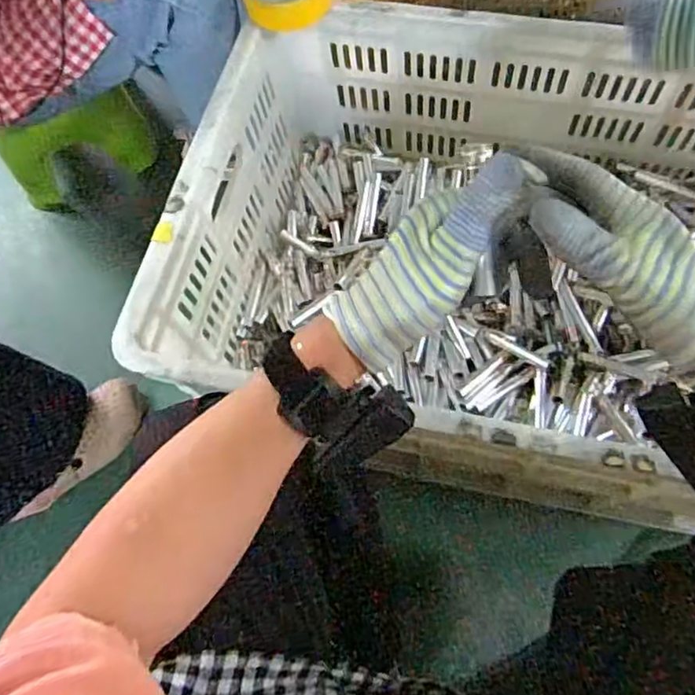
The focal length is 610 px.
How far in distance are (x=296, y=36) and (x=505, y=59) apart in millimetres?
257

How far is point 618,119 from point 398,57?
0.959 feet

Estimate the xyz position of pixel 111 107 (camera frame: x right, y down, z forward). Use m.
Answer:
(-0.400, -0.415, 1.012)

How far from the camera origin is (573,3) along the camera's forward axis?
3.292 feet

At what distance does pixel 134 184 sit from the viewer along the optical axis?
1089 millimetres

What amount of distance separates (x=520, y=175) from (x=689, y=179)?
0.625 m

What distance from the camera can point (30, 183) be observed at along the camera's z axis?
1.019 m

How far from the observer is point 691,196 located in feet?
2.552

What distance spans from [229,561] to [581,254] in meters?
0.276

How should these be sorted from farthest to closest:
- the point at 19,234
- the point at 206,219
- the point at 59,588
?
the point at 19,234, the point at 206,219, the point at 59,588

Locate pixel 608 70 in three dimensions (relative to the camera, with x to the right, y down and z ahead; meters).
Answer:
(0.308, -0.327, 0.656)

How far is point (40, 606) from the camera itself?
377mm

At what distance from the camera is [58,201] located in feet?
3.457

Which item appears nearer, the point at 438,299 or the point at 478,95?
the point at 438,299

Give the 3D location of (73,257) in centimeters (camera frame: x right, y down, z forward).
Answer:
(-48.2, -17.1, 110.7)

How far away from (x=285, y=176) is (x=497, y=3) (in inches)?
23.02

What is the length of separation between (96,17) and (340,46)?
286 mm

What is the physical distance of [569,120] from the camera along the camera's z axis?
74.7 centimetres

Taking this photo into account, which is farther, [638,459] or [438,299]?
[638,459]

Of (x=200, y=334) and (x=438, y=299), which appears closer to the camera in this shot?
(x=438, y=299)

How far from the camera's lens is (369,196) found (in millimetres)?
830

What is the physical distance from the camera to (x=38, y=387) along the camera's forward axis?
2.730ft

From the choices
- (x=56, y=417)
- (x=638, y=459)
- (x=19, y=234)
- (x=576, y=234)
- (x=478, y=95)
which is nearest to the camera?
(x=576, y=234)
